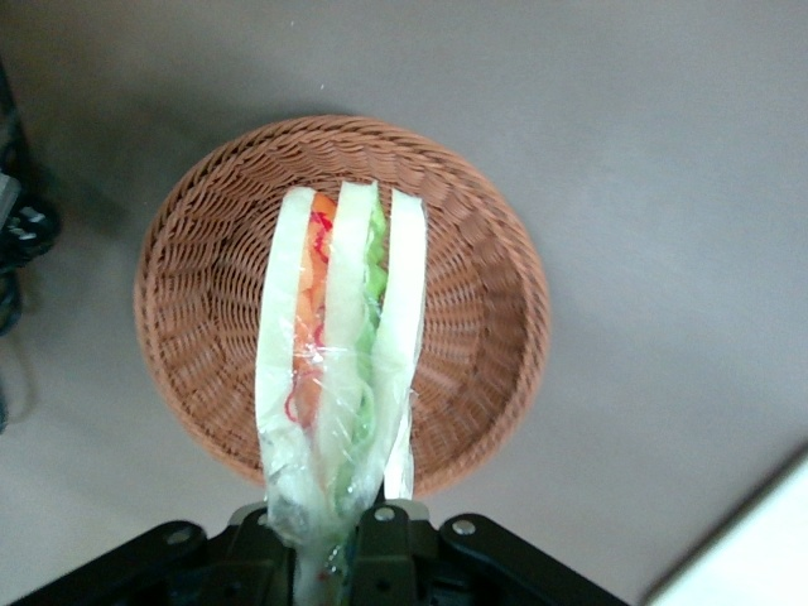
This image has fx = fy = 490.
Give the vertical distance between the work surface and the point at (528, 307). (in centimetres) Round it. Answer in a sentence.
The point at (528, 307) is 6 centimetres above the work surface.

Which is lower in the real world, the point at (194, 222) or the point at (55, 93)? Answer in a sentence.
Of the point at (194, 222) and the point at (55, 93), the point at (55, 93) is lower.

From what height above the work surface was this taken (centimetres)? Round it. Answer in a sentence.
The camera is 37 centimetres above the work surface.

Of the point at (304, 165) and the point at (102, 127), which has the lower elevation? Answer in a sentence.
Of the point at (304, 165) and the point at (102, 127), the point at (102, 127) is lower.

